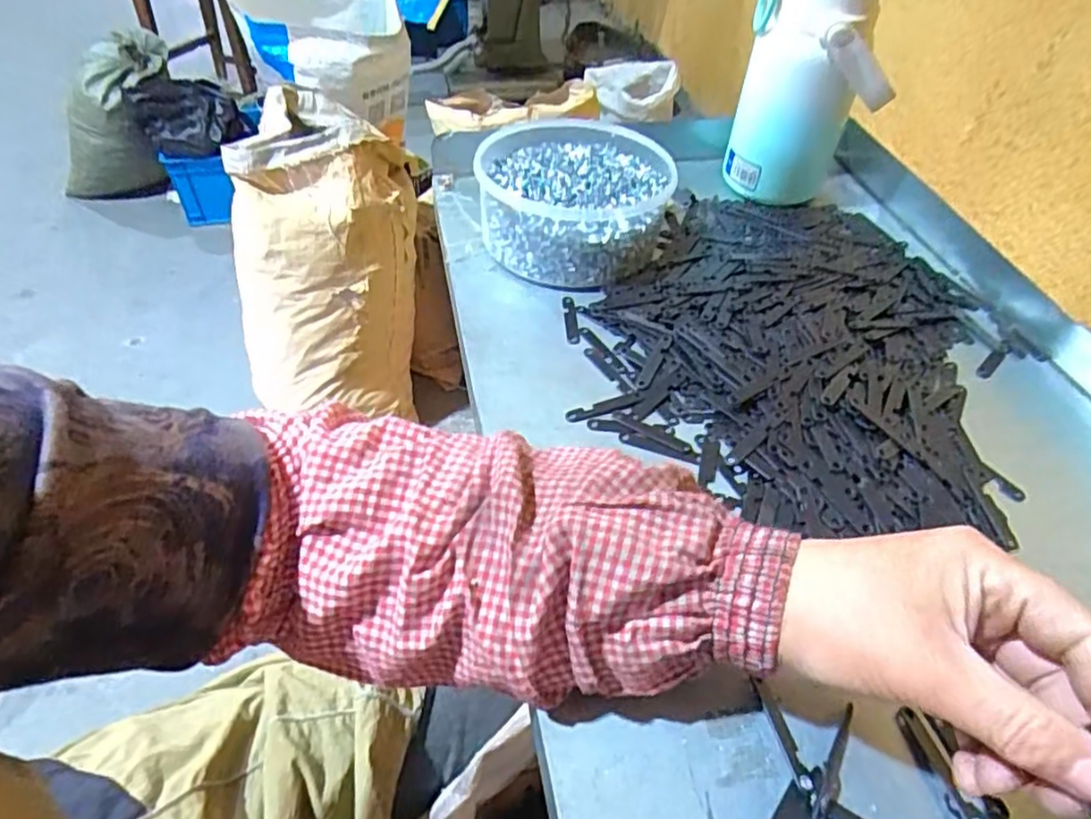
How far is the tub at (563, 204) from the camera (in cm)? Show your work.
Opposite edges: (474, 177), (678, 177)
True size ~ 16.3 cm
Size in the image = 678 - 474 = 204 px
Focal length ~ 680 px
Depth = focal length * true size / size in the image = 680 * 16.3 / 204 = 54.3 cm
